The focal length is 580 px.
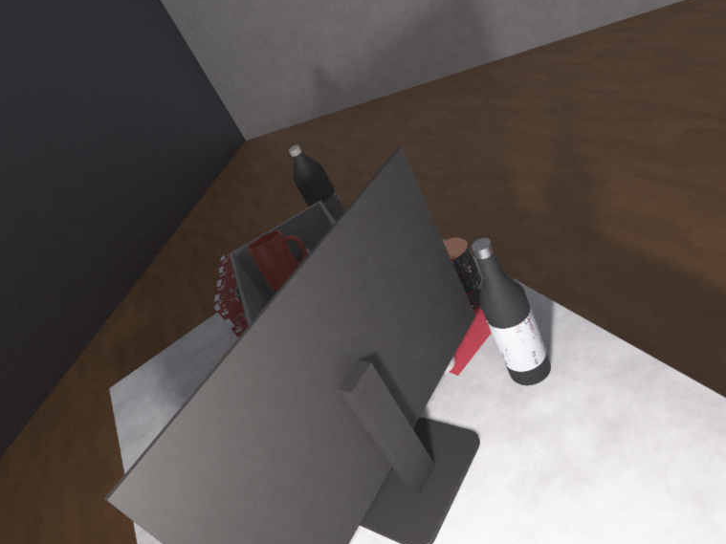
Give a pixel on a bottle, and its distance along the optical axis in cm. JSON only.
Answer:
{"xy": [511, 319], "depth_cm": 93.9}

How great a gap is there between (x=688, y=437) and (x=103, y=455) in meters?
2.316

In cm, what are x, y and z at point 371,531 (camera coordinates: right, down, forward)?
(1.4, 42.3, 94.7)

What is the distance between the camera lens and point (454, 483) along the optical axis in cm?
93.9

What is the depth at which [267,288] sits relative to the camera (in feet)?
4.908

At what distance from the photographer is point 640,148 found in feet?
8.183

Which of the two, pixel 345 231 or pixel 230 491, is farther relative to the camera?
pixel 345 231

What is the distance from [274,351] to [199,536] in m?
0.225

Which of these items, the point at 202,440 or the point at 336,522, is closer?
the point at 202,440

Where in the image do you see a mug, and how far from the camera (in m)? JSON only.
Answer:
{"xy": [275, 257], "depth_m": 1.287}

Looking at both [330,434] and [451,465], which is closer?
[330,434]

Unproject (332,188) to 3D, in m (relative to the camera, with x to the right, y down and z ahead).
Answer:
(-0.083, -0.227, 1.587)

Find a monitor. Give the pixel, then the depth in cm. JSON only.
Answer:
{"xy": [322, 402], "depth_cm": 79.9}

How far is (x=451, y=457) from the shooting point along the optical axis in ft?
3.211

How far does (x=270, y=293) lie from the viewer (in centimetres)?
150.5

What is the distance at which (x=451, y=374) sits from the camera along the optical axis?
3.709 feet

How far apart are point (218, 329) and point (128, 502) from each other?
40.92 inches

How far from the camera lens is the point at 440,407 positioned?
1.081 metres

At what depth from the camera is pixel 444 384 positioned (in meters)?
1.119

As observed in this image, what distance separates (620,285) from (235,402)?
1.641m
